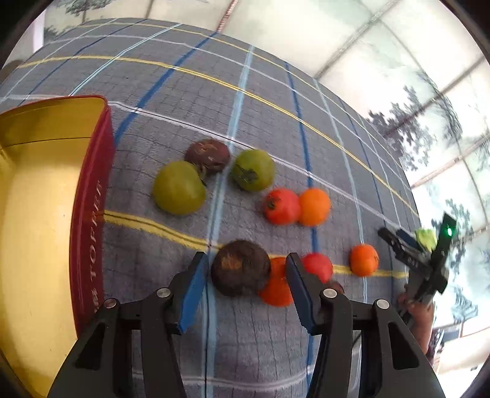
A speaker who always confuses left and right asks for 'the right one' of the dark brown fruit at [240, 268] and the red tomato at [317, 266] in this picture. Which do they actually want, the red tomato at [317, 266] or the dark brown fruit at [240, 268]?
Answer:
the dark brown fruit
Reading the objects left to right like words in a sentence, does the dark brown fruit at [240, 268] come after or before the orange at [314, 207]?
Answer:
before
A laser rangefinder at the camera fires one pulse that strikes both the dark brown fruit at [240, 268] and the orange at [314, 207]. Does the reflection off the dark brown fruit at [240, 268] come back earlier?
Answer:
yes
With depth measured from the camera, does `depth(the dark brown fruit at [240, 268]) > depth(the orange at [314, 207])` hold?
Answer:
no
